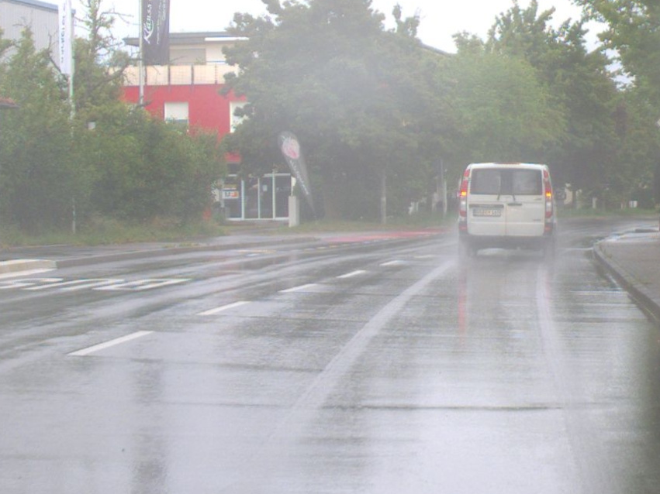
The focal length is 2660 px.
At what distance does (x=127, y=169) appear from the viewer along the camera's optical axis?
2248 inches

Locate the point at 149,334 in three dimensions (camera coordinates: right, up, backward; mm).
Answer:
(-1478, -707, -21970)

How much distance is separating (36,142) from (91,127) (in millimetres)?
6249

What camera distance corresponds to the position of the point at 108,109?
54008 millimetres

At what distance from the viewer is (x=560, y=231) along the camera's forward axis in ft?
164

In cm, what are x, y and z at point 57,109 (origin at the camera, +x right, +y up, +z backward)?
(-538, 271, -5288)

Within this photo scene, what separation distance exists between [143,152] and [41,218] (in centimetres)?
858

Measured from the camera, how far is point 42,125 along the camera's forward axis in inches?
2050

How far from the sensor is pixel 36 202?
5173cm

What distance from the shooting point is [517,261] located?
163 feet

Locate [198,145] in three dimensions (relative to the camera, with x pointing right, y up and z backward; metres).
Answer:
(-3.09, 2.36, -62.81)

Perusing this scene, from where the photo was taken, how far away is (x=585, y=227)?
4951 centimetres

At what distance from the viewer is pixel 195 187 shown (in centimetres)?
6312

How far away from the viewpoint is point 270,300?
2855cm
